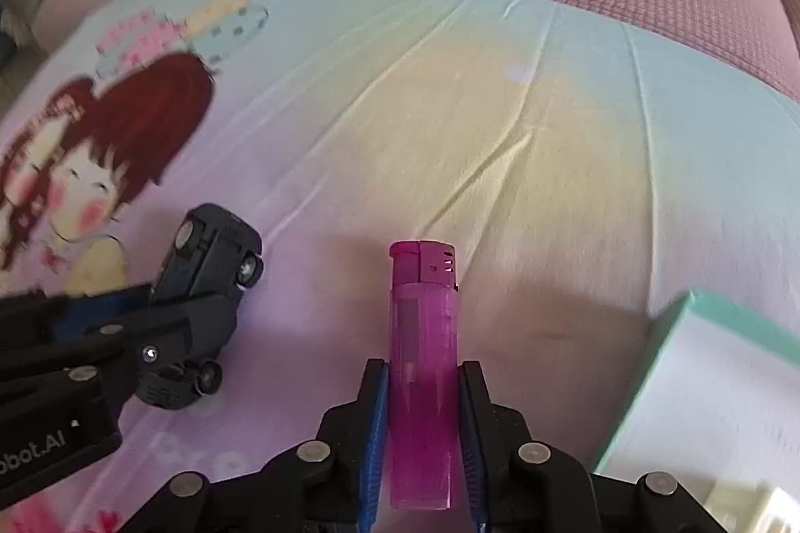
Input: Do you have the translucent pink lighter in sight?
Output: Yes.
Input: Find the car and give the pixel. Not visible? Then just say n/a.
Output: (212, 252)
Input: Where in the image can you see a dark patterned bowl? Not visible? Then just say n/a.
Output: n/a
